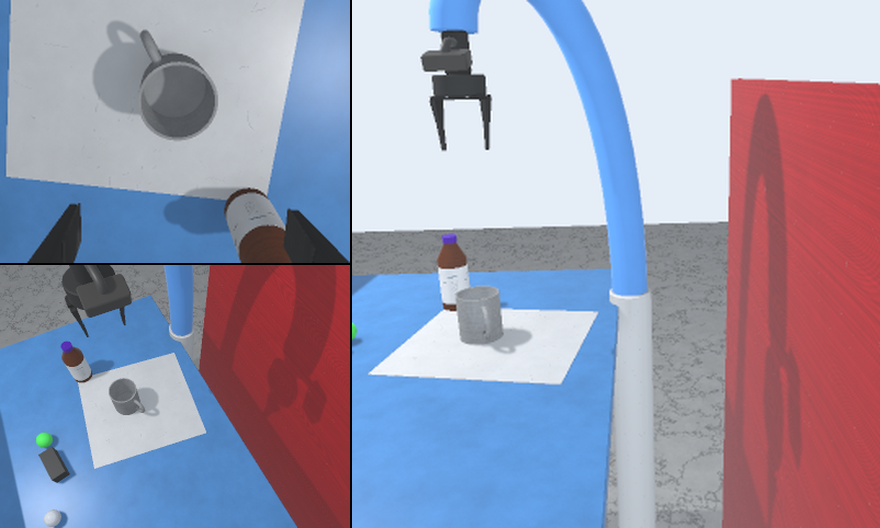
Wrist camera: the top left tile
Q: Which is more close to camera, the mug at (175, 94) or the bottle at (261, 243)?
A: bottle
Q: What depth does the camera see the point at (187, 117) at in centimetres?
A: 47.2
Q: Determine the distance from the point at (49, 103) to the mug at (175, 94). Use centimetres.
A: 15.1
Q: Which one is less deep in the scene, the point at (189, 135) or the point at (2, 216)?
A: point at (189, 135)
Q: Camera-to-point at (232, 214) range in centimetres?
A: 48.8
